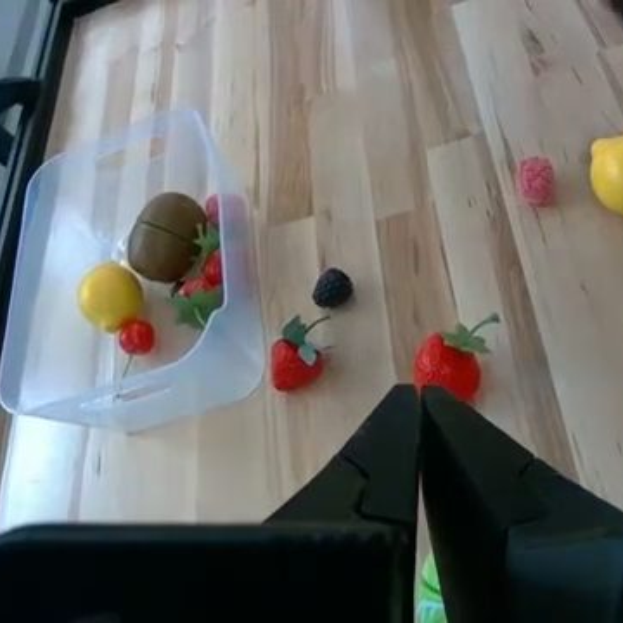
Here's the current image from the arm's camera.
- fingers closest to the pink berry at column 535, row 179 or the brown kiwi: pink berry
- the dark berry at column 334, row 288 horizontal side vs hand: left
- the yellow lemon lateral side: left
